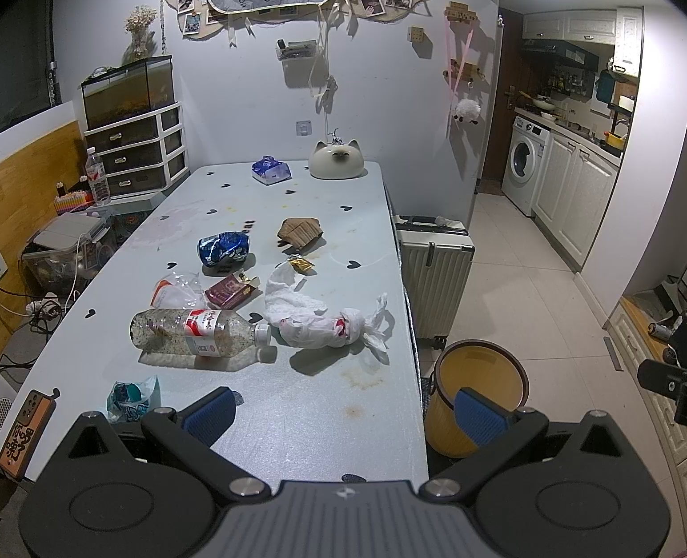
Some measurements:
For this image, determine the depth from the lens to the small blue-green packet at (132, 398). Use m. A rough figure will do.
Its depth is about 0.33 m.
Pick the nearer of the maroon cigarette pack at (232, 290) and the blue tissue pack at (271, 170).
The maroon cigarette pack is closer.
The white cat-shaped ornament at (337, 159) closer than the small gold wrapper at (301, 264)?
no
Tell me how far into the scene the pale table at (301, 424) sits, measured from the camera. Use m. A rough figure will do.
Roughly 0.38 m from the viewpoint.
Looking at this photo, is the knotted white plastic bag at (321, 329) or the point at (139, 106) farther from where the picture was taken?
It's the point at (139, 106).
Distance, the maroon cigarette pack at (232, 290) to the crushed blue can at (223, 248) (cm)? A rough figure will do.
They're about 11 cm apart.
